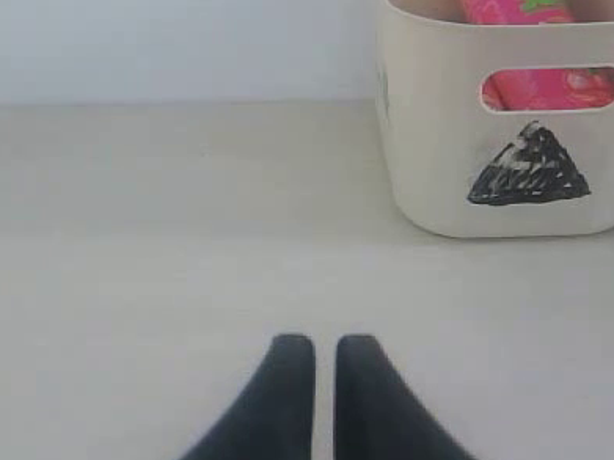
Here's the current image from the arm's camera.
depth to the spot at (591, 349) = 0.398 m
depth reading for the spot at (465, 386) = 0.378 m
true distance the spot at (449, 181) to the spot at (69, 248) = 0.238 m
